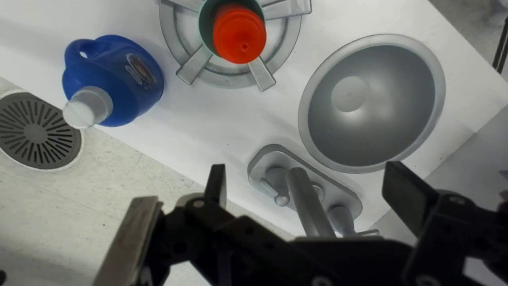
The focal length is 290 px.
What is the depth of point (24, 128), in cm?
84.7
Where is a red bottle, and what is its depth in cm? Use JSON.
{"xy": [239, 35], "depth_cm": 21.6}
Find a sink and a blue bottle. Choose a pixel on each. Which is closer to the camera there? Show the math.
Sink: pixel (397, 84), depth ~ 33.8 cm
Blue bottle: pixel (114, 84), depth ~ 23.1 cm
Depths: 23.1 < 33.8
Closer: blue bottle
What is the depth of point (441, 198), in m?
0.120
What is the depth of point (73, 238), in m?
1.061
